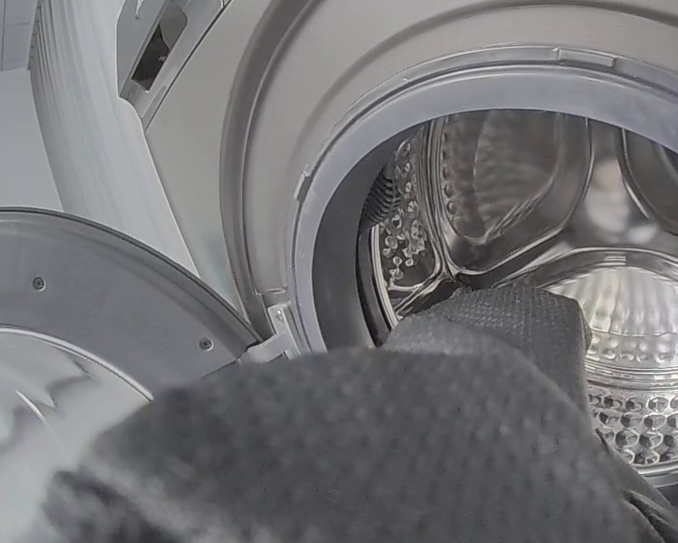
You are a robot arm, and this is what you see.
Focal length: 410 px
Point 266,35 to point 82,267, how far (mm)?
211 mm
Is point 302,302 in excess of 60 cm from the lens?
no
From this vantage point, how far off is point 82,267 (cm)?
29.2 cm
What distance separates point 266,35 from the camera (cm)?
20.1 cm
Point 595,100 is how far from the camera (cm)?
10.5 cm
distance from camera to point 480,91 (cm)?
13.3 cm
